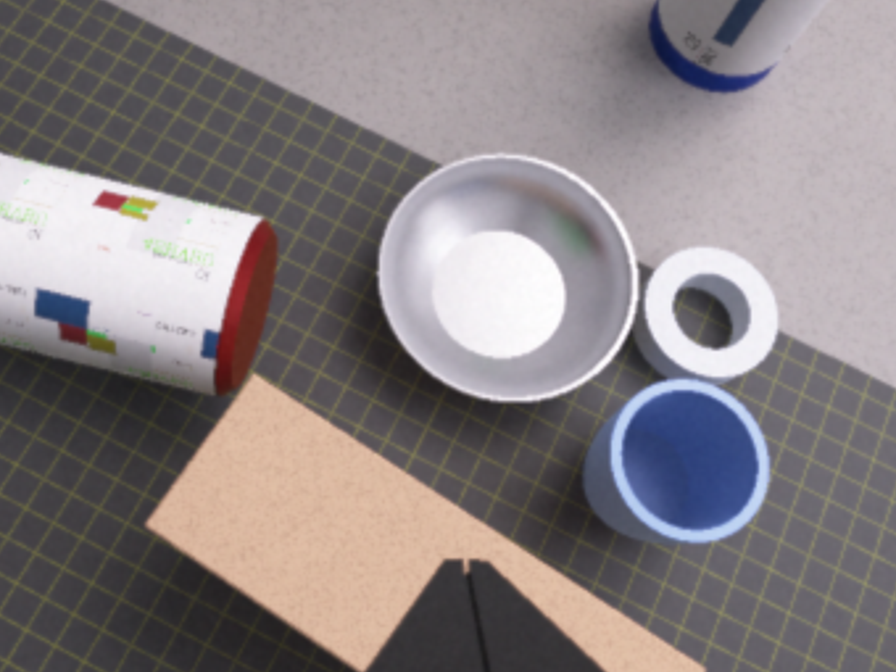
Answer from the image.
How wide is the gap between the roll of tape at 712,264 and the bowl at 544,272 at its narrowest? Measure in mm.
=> 8 mm
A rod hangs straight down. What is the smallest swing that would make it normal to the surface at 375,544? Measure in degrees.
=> 0 deg
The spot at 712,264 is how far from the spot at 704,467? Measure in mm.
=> 81 mm
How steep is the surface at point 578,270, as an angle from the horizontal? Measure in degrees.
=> 31 deg
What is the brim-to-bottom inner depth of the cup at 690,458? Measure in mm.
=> 55 mm
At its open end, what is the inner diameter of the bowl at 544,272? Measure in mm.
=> 97 mm
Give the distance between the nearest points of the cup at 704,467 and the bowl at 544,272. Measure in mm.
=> 16 mm
